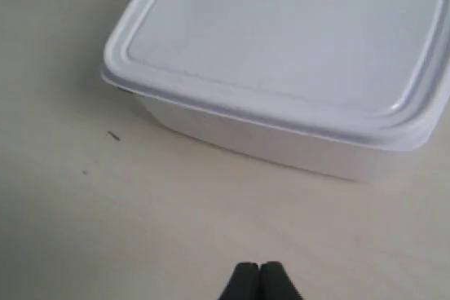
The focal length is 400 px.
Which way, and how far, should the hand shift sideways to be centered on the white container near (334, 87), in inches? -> Looks like 1.5 inches to the right.
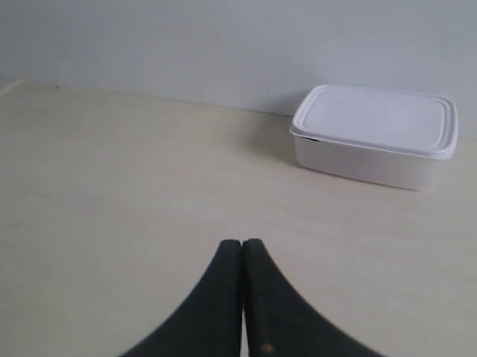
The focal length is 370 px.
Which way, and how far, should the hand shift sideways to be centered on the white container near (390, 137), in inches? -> Looks like 6.9 inches to the right.
